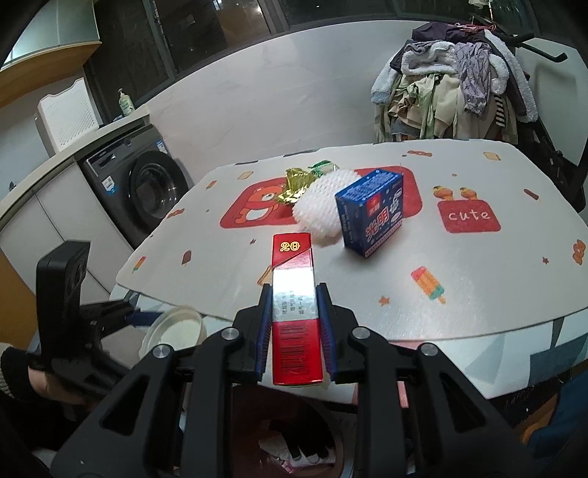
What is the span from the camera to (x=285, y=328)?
10.3 cm

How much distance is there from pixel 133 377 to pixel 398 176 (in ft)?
0.929

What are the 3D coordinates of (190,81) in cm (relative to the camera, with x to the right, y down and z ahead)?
(-59.9, -88.2, 97.8)

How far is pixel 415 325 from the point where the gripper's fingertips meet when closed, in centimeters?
13.6

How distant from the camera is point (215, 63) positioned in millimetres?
920

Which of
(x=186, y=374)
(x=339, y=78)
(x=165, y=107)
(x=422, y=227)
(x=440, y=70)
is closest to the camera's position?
(x=186, y=374)

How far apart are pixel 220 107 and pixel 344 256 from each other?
1.209 m

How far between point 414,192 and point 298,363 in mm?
339

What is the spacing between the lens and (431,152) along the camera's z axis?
16.84 inches

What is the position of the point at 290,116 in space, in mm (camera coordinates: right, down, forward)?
(-24, -655, 1128)

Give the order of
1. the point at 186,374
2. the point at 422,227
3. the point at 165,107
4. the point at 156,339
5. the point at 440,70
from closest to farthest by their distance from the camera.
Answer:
the point at 186,374 < the point at 156,339 < the point at 422,227 < the point at 440,70 < the point at 165,107

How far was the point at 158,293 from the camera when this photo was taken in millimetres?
334

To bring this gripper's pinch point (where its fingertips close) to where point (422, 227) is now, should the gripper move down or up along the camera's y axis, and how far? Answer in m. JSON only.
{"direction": "up", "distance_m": 0.047}

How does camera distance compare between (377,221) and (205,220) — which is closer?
(377,221)

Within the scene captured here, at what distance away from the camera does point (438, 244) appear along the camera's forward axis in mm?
241

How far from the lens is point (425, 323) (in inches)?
7.03

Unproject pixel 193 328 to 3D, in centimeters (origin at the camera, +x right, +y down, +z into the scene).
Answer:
(-10.3, 9.5, 20.1)

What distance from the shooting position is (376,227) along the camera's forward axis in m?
0.251

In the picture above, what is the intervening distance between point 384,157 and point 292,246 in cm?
43.1

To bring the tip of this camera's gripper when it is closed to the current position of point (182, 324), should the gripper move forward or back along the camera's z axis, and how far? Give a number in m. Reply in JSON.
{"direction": "forward", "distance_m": 0.078}

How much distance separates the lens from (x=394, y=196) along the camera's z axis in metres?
0.247

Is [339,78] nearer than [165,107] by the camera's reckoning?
Yes

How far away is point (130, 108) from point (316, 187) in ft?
5.190

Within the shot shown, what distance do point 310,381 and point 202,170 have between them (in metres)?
1.481

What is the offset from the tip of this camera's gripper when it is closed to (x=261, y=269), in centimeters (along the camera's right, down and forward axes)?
(-4.7, 1.0, 18.0)

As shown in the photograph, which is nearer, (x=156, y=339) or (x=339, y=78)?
(x=156, y=339)

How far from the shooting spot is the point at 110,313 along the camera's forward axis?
0.172 m
